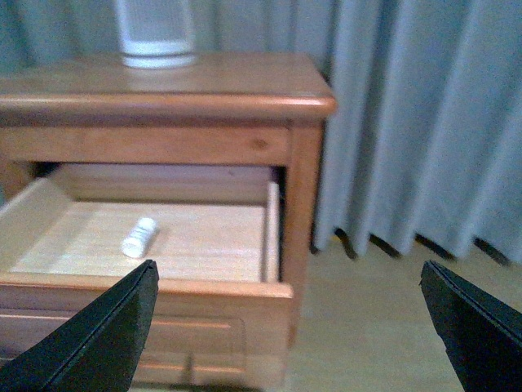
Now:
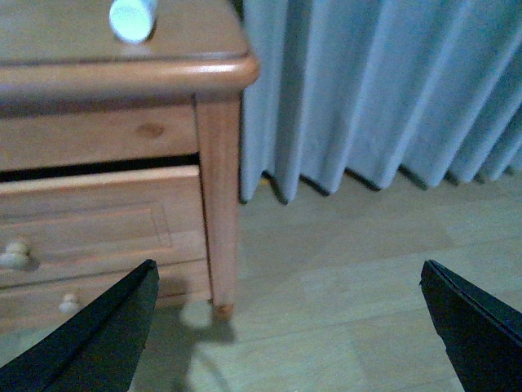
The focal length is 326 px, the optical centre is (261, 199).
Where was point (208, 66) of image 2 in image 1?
[303, 101]
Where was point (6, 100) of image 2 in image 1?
[182, 114]
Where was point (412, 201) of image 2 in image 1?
[490, 275]
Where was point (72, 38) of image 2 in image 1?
[222, 86]
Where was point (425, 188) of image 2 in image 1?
[505, 264]
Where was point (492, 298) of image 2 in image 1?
on the gripper
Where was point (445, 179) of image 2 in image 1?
out of view
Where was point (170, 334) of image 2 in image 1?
hidden
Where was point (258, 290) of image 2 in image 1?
[320, 330]
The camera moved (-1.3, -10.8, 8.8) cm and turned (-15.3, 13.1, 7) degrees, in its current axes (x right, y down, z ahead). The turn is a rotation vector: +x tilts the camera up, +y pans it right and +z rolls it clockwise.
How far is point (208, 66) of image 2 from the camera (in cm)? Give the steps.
Match in image 1: (303, 101)
Lens distortion: small
With the camera's turn undone = (303, 101) rotated by (15.3, -13.1, -7) degrees = (209, -6)
Shift in y = -6 - 66 = -72 px
Pixels from centre = -6 - 199 = -205 px
Depth = (focal length * move down - pixels from centre * move ahead) / shift = (326 * (-10.8) - (-205) * 8.8) / (-72) = (-3520.8 - (-1804)) / (-72) = -1716.8 / (-72) = 23.8 cm
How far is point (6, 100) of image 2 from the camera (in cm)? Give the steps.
Match in image 1: (182, 114)
Lens distortion: small
With the camera's turn undone = (182, 114) rotated by (15.3, -13.1, -7) degrees = (63, 15)
Shift in y = 15 - 100 = -85 px
Pixels from centre = 15 - 199 = -184 px
Depth = (focal length * move down - pixels from centre * move ahead) / shift = (326 * (-10.8) - (-184) * 8.8) / (-85) = (-3520.8 - (-1619.2)) / (-85) = -1901.6 / (-85) = 22.4 cm
